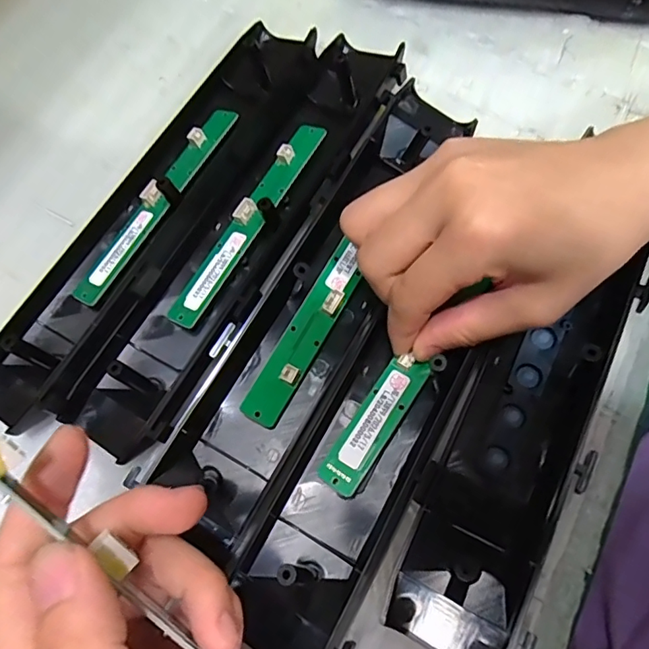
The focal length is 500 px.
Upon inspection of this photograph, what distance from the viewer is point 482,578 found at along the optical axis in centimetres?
21.6

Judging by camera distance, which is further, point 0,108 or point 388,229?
point 0,108

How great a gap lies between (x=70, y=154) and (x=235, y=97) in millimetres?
107

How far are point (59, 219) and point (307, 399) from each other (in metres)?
0.18

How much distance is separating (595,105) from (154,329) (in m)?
0.29

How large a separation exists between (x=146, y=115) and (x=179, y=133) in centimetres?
3.1

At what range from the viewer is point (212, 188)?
0.28 metres

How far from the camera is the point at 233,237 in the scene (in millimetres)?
270

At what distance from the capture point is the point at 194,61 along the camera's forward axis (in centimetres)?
32.4

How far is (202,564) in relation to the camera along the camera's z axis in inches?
6.56

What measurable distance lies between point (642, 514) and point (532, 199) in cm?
26.1

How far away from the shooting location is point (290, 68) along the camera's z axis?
0.31 meters

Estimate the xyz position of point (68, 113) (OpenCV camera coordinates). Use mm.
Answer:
(-164, -134, 318)

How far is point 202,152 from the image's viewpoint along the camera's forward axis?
28.9 cm

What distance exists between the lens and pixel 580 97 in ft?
1.00

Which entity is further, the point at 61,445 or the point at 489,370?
the point at 489,370

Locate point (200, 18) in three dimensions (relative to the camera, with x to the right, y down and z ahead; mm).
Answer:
(-85, -209, 340)

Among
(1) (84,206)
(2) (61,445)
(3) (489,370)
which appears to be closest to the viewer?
(2) (61,445)

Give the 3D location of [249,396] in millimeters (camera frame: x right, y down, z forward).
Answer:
(-36, 35, 240)

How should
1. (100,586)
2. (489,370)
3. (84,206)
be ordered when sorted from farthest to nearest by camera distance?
(84,206)
(489,370)
(100,586)

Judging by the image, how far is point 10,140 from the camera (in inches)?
12.36

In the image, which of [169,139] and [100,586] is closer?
[100,586]

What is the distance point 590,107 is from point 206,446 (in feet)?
0.97
